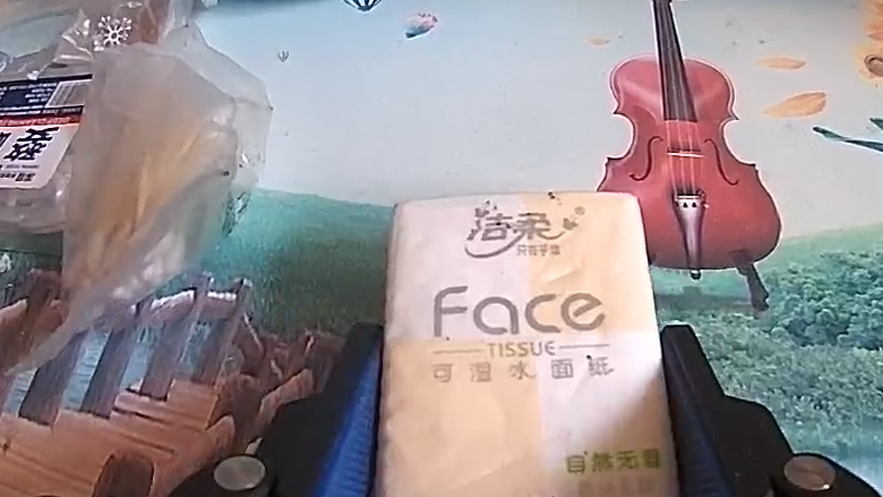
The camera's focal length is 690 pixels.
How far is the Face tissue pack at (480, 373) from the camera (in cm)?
11.2
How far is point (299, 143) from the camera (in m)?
0.18
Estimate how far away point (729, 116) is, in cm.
18.9
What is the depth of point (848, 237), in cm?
15.9
